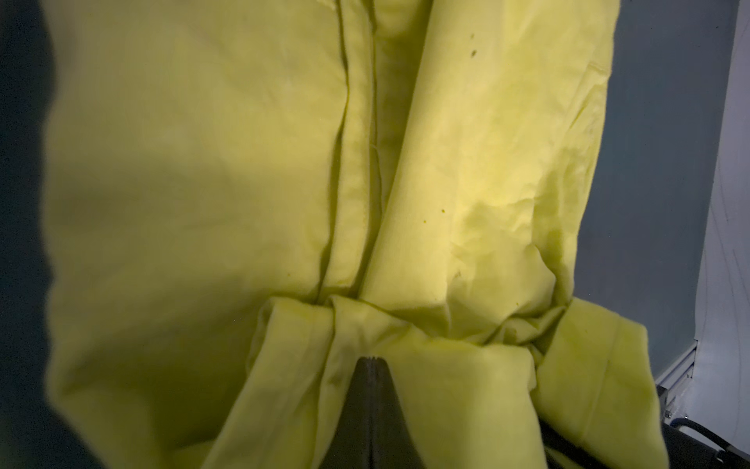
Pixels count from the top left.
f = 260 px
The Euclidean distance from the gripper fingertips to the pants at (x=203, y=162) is 89 mm.
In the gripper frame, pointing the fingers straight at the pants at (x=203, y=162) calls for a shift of 53 mm left and 68 mm up.
